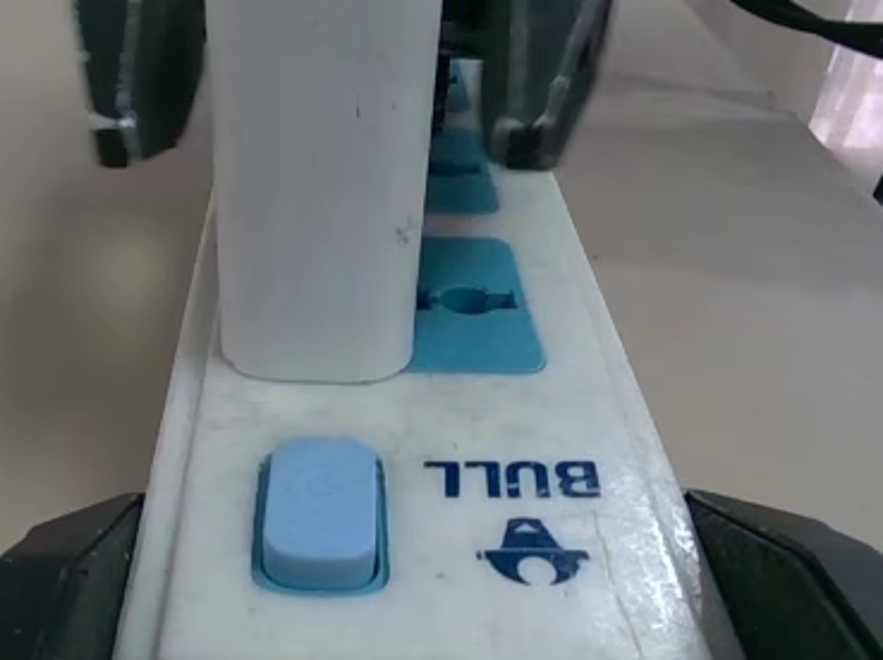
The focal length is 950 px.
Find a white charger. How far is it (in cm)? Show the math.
Position in the image: (326, 144)
Edge pixels: (211, 132), (429, 132)
Size in pixels = 429 - 211 = 218 px
Physical size ~ 2.2 cm
Depth = focal length * physical size / size in pixels = 950 * 2.2 / 218 = 9.6 cm
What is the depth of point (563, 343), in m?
0.12
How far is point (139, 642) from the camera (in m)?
0.08
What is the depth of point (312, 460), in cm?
9.5
